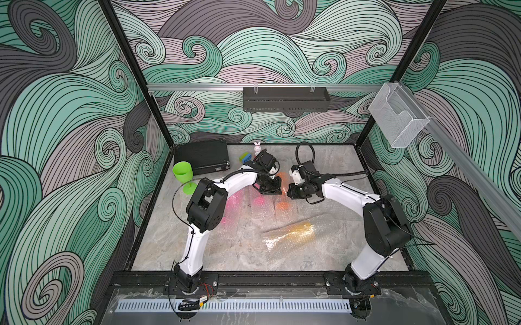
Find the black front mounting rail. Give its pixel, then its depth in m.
(388, 279), 0.762 m
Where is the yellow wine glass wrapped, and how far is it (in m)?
(305, 231), 0.795 m
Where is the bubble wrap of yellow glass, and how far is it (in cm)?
(320, 235), 80.3 cm
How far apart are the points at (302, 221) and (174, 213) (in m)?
0.537
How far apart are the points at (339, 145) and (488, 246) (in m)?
0.775
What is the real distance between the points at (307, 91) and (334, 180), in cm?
51.2
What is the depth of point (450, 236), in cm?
69.5
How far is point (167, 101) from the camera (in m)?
1.055
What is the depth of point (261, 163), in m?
0.781
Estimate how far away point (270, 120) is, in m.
1.139
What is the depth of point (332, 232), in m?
0.813
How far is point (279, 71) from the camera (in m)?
0.930
